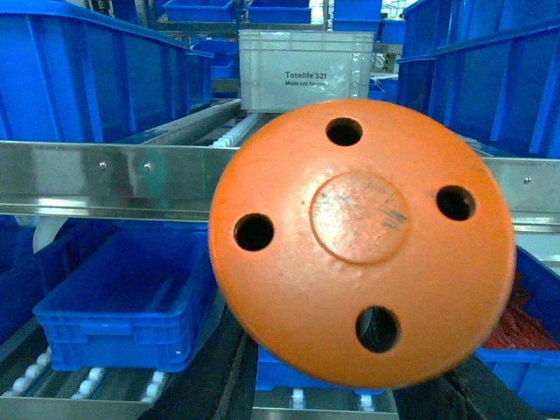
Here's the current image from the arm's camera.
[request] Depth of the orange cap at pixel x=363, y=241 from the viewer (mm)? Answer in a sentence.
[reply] The orange cap at pixel x=363, y=241 lies at roughly 73 millimetres from the camera.
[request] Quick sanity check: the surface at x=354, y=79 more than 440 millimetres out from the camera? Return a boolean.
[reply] True
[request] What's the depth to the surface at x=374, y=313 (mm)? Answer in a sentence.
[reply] The estimated depth of the surface at x=374, y=313 from the camera is 75 millimetres.
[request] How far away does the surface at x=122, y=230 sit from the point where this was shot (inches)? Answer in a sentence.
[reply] Relative to the camera, the surface at x=122, y=230 sits at a depth of 43.0 inches.
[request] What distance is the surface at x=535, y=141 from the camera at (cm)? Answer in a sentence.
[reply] The surface at x=535, y=141 sits 44.8 centimetres from the camera.
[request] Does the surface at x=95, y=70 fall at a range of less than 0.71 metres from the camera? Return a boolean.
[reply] True
